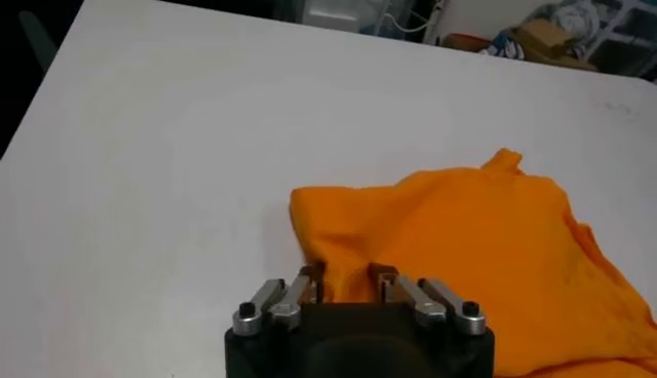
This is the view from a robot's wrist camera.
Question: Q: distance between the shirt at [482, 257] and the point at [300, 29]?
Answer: 0.406 m

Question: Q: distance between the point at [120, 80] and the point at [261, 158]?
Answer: 0.160 m

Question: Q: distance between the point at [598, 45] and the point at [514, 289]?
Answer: 2.812 m

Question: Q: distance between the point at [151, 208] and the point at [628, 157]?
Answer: 0.632 m

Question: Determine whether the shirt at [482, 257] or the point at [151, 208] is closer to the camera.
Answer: The point at [151, 208]

